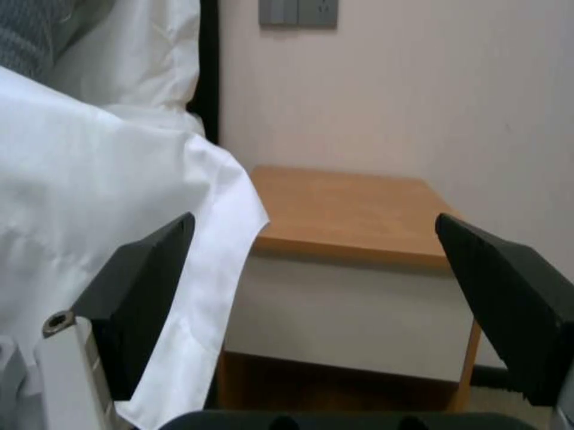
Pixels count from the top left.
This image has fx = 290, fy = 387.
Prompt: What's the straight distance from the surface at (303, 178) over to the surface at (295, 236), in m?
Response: They're about 0.254 metres apart.

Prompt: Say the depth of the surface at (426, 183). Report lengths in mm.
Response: Close to 660 millimetres.

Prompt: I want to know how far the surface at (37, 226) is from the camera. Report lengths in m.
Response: Close to 0.134 metres.

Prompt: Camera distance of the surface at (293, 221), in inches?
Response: It's 17.2 inches away.

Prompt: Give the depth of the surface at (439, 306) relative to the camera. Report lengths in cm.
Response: The depth is 39.9 centimetres.

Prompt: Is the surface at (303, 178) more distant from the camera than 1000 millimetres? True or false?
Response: False

